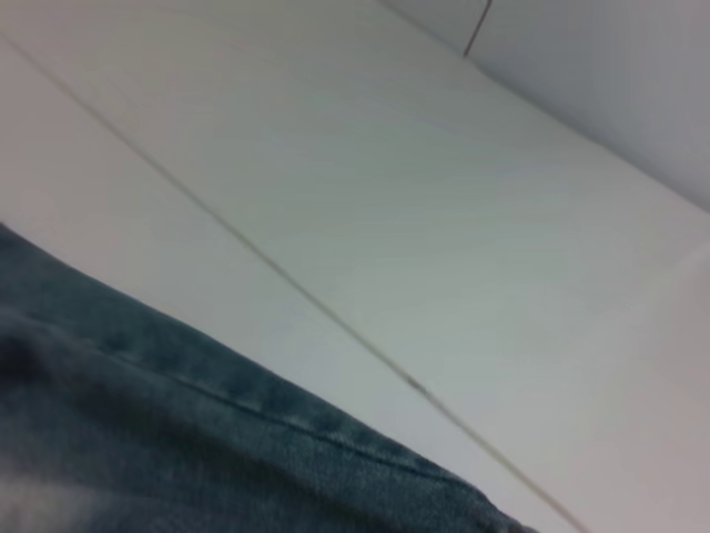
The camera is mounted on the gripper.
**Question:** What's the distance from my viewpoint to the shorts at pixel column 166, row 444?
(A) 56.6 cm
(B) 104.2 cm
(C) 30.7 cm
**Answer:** C

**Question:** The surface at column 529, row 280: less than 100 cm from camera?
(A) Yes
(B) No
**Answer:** A

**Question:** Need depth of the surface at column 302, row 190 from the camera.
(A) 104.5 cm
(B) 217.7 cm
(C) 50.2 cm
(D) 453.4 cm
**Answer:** C

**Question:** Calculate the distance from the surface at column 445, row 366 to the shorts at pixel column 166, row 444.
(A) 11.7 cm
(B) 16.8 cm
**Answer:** B

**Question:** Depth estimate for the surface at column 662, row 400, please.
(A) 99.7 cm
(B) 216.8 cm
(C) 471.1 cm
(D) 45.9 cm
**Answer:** D

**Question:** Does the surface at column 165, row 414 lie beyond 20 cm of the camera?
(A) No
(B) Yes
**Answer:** B

